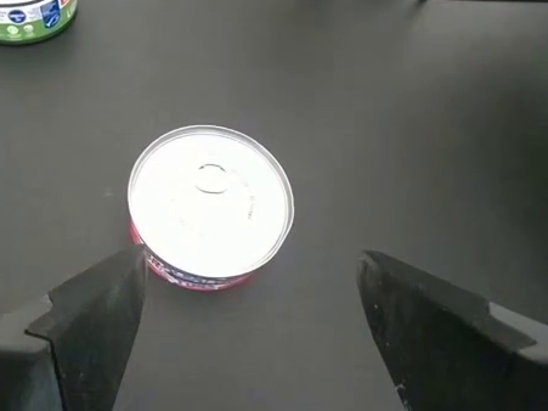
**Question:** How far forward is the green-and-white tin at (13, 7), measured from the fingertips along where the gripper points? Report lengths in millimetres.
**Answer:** ~165 millimetres

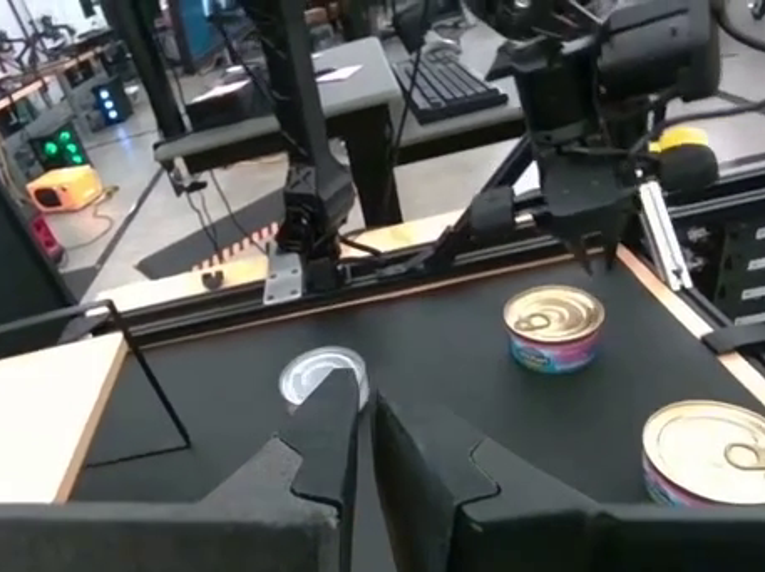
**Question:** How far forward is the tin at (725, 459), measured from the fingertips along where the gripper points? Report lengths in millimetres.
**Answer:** ~211 millimetres

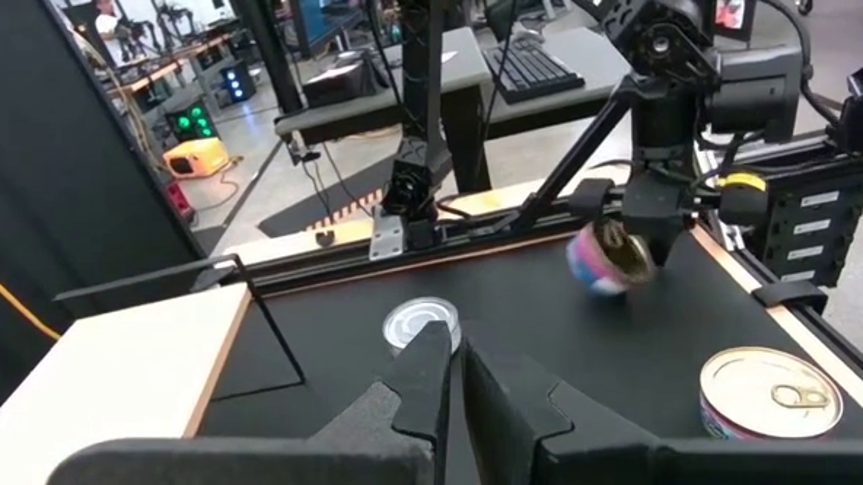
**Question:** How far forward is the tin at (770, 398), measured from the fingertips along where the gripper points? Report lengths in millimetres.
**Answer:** ~211 millimetres

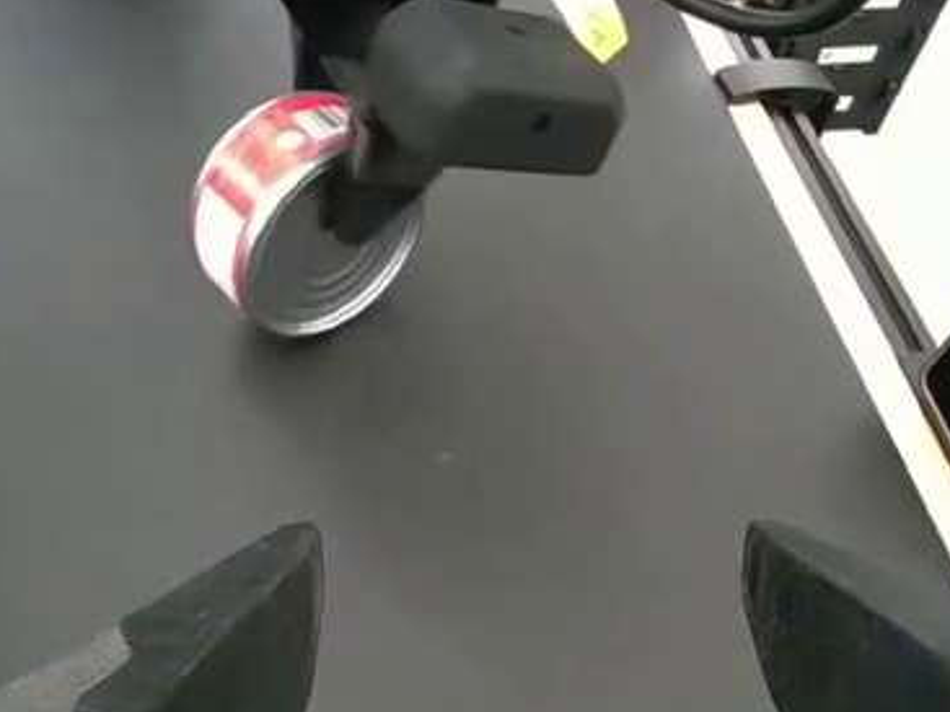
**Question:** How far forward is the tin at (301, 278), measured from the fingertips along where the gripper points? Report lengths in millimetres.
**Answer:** ~208 millimetres

